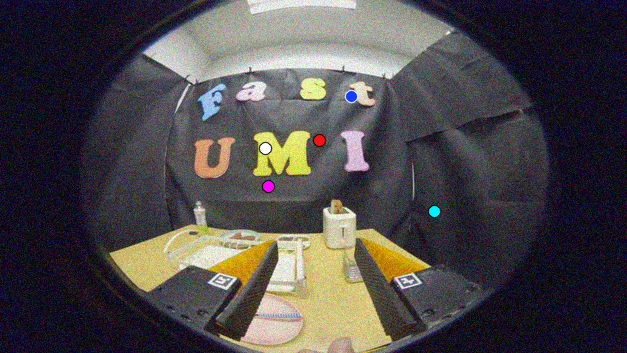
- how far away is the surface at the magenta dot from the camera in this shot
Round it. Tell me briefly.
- About 89 cm from the camera.
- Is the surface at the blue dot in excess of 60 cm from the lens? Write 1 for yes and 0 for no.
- 1
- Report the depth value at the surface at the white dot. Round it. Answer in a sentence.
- That's 91 cm.
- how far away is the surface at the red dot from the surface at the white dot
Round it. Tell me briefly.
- approx 34 cm
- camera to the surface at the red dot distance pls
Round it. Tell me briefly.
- Maybe 97 cm.
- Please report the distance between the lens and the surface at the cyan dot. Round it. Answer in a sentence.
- The depth is 74 cm.
